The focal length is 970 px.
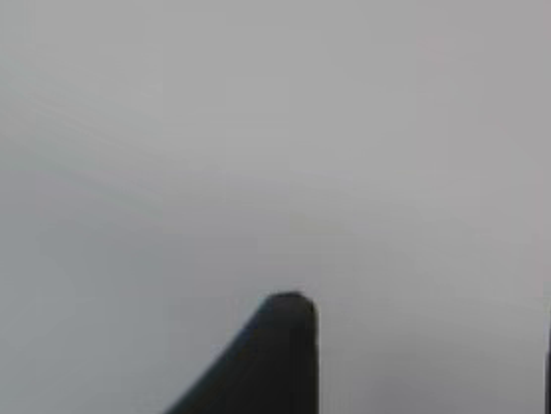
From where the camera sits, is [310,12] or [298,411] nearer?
[298,411]

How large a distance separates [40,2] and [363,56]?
10.0cm

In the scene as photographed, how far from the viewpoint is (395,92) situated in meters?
0.309

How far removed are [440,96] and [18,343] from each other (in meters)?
0.147

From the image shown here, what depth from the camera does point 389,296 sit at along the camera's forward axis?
31.1 cm

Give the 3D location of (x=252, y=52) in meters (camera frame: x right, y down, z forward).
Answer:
(-0.007, -0.049, 0.308)

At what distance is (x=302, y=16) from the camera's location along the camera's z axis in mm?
308

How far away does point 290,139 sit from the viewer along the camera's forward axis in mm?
309

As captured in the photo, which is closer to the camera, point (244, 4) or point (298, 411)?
point (298, 411)

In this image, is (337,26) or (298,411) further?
(337,26)

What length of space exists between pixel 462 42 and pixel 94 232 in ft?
0.423

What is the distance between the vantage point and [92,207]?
0.309 metres

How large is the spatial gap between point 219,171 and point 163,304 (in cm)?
4.3

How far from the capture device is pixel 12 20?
0.307m

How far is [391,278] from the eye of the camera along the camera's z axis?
1.018 ft

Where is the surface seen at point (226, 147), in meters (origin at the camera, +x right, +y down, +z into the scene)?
(-0.015, -0.019, 0.309)

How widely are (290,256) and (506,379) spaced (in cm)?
7.9

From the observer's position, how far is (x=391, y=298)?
311mm

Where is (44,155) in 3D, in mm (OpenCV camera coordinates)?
(-69, -16, 308)

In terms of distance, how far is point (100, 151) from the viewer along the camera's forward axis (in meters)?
0.308

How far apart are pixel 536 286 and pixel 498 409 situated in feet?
0.132
